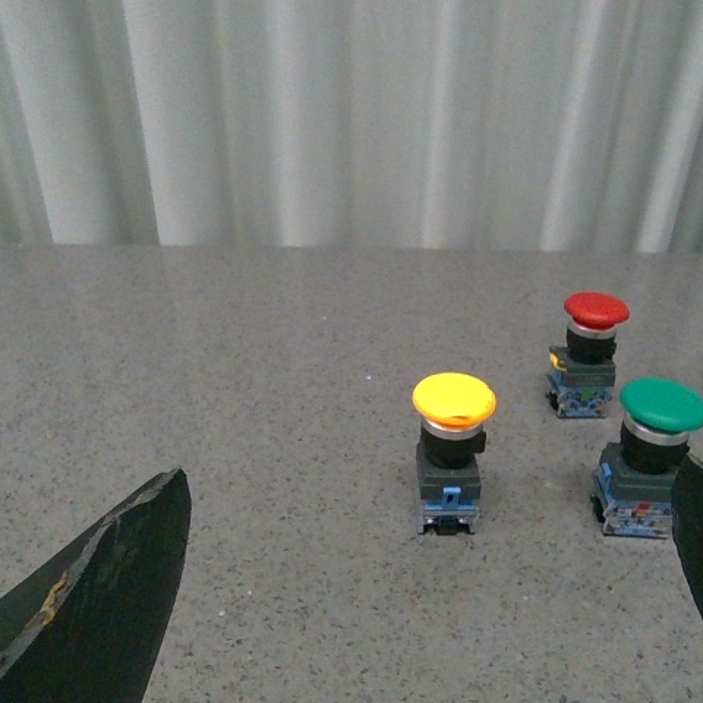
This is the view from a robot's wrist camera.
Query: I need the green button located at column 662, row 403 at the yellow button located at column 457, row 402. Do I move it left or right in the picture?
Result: Left.
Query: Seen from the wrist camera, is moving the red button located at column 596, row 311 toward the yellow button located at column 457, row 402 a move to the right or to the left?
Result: Left.
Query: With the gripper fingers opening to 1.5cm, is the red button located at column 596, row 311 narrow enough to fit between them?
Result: No.
